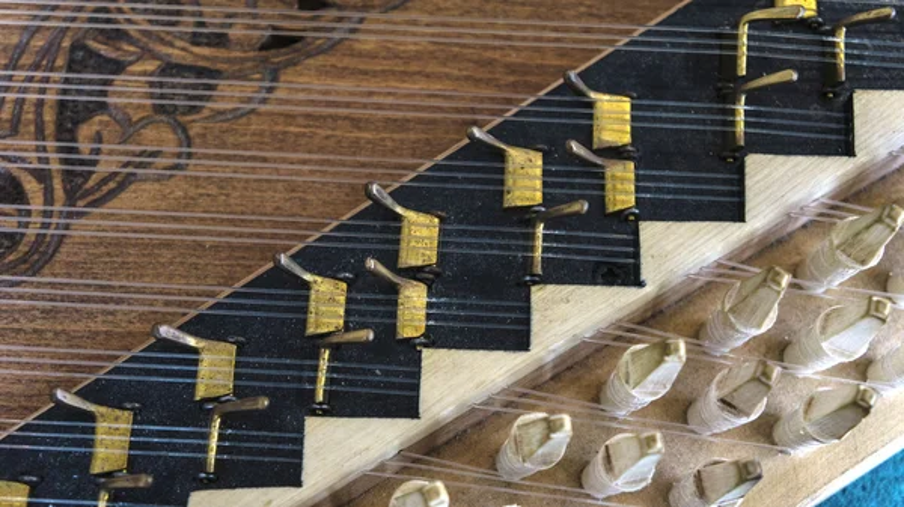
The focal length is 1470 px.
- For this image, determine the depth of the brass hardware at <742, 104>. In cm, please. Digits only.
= 30.8
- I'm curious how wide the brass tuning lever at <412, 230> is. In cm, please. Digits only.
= 1.0
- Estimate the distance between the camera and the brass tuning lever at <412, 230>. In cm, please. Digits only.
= 30.1
